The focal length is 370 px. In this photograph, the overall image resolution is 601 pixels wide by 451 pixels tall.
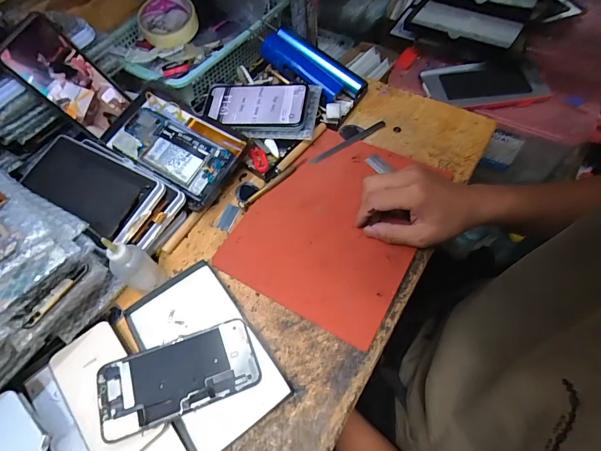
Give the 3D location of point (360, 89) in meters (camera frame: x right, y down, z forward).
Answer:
(0.088, -0.200, 0.537)

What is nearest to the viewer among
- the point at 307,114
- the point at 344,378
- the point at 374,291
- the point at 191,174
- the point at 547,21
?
the point at 344,378

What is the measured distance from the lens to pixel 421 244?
0.399 metres

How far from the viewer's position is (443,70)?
0.616m

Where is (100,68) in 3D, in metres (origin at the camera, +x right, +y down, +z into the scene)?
(-0.261, -0.205, 0.478)

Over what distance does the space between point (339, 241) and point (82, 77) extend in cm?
37.7

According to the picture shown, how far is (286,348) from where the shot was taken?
0.377 m

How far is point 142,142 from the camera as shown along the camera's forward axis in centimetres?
47.0

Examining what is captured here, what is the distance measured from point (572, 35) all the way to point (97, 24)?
0.798 meters

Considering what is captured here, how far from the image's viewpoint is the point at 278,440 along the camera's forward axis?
0.334 metres

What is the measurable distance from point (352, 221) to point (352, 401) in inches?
7.75

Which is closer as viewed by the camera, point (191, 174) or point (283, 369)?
point (283, 369)

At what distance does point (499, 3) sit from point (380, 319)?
0.605 metres

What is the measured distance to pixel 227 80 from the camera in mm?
580

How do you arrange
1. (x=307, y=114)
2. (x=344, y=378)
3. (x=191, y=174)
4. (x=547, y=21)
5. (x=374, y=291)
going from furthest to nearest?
(x=547, y=21), (x=307, y=114), (x=191, y=174), (x=374, y=291), (x=344, y=378)

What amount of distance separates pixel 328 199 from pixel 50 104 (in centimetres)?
35.8

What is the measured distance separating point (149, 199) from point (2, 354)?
195 mm

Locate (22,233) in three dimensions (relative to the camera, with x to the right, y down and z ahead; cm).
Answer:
(-23.0, 0.7, 30.2)

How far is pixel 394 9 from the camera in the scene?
850 mm

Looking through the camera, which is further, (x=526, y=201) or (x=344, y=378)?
(x=526, y=201)

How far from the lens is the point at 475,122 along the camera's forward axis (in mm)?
526

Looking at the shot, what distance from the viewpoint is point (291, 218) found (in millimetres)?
451

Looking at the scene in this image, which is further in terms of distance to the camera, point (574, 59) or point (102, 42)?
point (574, 59)
